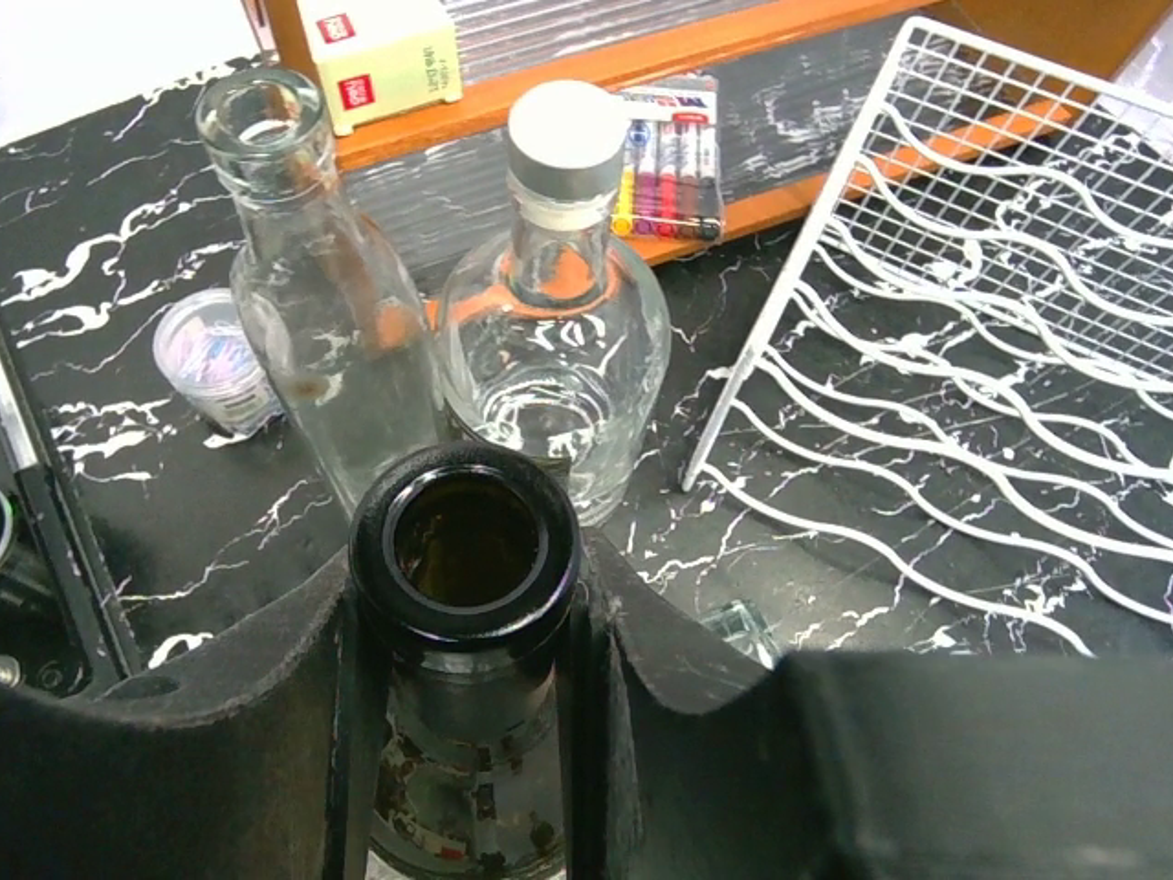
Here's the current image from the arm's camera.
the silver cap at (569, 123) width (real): 32 mm
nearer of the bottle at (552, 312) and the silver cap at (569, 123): The silver cap
